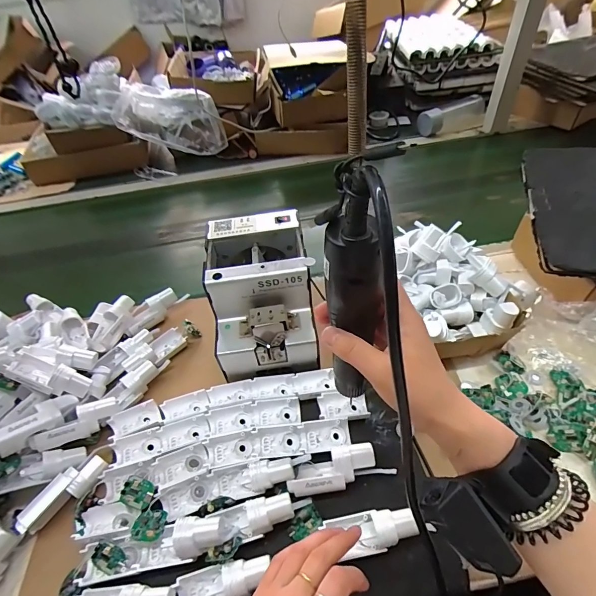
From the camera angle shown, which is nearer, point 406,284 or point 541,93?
point 406,284

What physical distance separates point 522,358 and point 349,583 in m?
0.368

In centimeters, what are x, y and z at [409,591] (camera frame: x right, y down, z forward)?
(10.1, 26.6, 32.1)

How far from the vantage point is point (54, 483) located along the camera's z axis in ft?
1.282

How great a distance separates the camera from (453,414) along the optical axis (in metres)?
0.240

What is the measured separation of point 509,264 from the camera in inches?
24.07

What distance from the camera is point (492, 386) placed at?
0.458 meters

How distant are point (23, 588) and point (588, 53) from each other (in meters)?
1.437

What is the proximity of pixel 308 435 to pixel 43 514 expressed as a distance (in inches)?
11.67

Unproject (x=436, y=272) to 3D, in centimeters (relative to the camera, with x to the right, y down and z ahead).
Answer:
(18.9, -3.4, 50.1)

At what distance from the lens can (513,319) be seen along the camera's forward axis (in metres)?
0.460

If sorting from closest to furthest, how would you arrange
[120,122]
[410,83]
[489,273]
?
[489,273] → [120,122] → [410,83]

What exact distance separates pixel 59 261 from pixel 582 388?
104.1 cm

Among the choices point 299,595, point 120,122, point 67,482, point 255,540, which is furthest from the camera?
point 120,122

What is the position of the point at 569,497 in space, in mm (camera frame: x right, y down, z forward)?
(179, 131, 237)

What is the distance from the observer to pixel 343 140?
0.938m

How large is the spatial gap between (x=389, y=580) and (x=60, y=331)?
50.4 centimetres

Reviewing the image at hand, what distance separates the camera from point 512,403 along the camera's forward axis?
0.429m

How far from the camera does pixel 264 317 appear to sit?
0.437 meters

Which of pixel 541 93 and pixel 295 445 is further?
pixel 541 93

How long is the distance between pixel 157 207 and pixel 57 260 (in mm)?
280

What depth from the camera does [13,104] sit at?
2112mm
